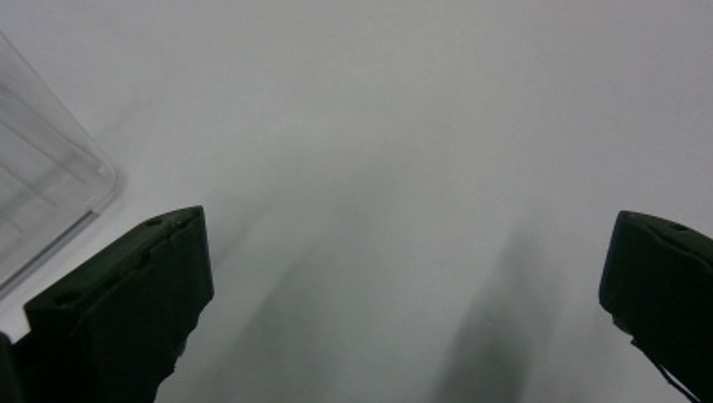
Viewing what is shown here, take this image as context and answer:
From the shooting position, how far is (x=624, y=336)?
0.117 m

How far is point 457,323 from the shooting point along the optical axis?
11.6 cm

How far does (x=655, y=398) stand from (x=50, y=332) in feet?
0.472

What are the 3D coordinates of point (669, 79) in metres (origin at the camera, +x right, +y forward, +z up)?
(0.139, 0.172, 0.054)

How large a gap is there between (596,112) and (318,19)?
0.123m

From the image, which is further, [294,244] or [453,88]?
[453,88]

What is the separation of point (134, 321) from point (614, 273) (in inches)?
3.66

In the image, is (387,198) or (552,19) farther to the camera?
(552,19)

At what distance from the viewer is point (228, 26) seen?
16.8 centimetres

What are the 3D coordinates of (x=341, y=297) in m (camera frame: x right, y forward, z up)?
(-0.004, 0.117, -0.028)

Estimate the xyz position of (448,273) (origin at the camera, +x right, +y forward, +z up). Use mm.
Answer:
(29, 123, -23)

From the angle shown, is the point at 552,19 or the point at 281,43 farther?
the point at 552,19

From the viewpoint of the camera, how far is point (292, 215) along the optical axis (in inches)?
5.06

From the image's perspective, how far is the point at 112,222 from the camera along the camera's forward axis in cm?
12.4

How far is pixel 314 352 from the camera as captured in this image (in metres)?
0.109

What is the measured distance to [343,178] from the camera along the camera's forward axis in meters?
0.136

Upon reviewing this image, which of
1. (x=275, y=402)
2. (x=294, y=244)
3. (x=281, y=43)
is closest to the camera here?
(x=275, y=402)

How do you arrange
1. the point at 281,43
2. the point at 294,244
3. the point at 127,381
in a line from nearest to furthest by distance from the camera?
the point at 127,381 < the point at 294,244 < the point at 281,43

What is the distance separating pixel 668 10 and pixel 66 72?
27.3 cm

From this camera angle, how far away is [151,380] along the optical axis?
0.226 ft

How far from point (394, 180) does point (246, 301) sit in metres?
0.062

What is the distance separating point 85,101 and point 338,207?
99 millimetres

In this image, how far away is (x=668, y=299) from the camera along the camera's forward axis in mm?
70
